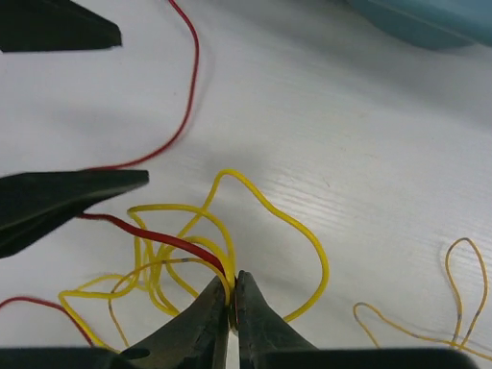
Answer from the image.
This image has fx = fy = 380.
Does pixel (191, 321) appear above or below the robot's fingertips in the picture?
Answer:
Below
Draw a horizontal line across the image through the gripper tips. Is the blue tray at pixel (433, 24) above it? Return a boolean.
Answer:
True
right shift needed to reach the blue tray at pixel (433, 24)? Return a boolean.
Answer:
True
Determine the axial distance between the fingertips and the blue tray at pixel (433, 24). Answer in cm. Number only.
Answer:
10.8
